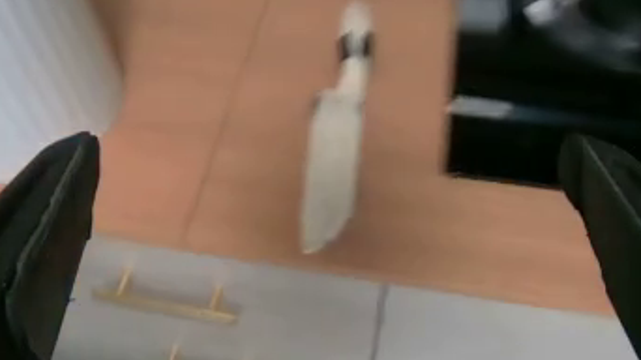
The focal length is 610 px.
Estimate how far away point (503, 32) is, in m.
0.556
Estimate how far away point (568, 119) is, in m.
0.500
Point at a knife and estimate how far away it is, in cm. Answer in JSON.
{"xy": [334, 145], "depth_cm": 48.9}
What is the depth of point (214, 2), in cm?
60.0
